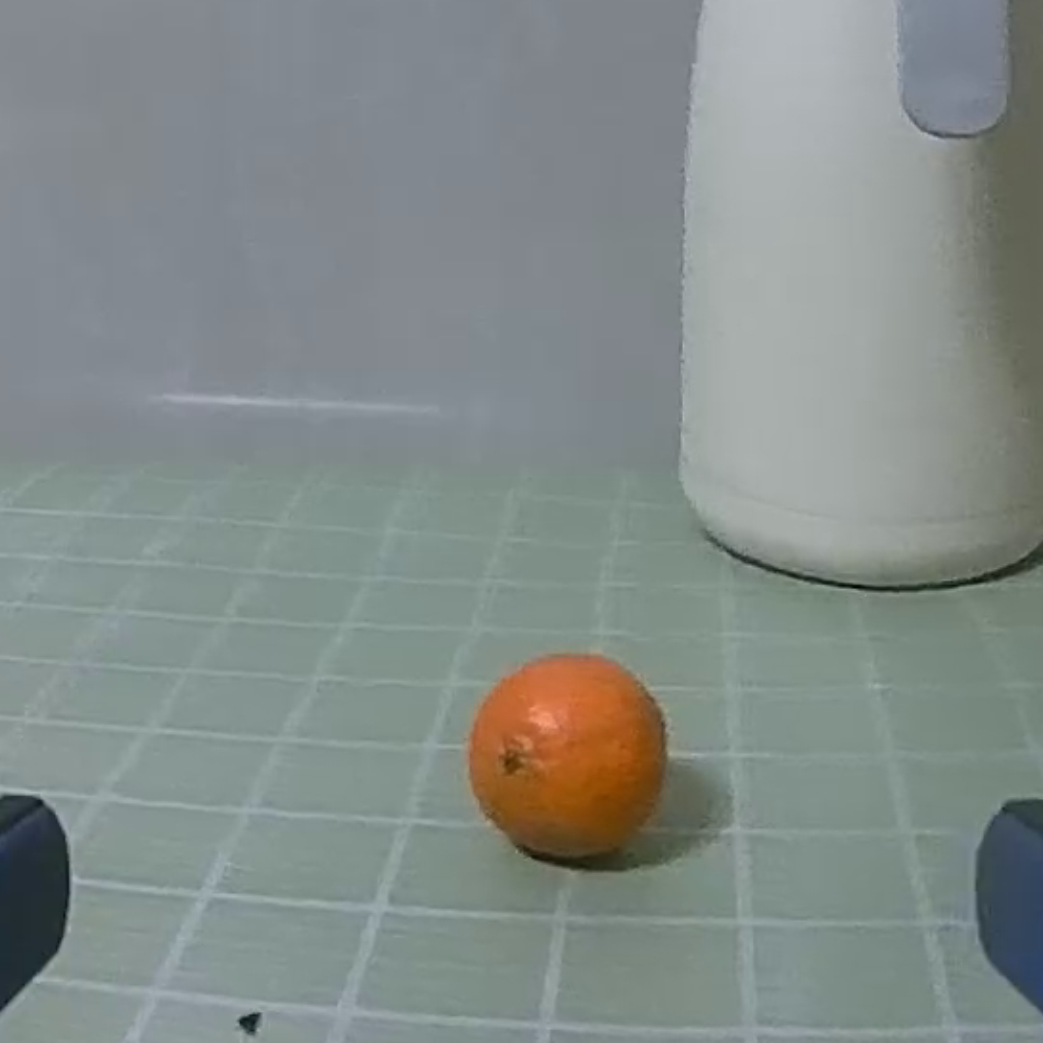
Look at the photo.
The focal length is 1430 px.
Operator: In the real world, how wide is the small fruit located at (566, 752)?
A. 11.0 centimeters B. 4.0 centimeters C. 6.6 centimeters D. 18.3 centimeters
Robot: B
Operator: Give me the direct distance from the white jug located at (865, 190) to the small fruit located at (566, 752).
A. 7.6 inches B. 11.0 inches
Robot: A
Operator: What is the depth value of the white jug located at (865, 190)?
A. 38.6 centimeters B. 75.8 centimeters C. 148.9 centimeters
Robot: A
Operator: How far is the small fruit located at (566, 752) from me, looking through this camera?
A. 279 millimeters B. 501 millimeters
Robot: A
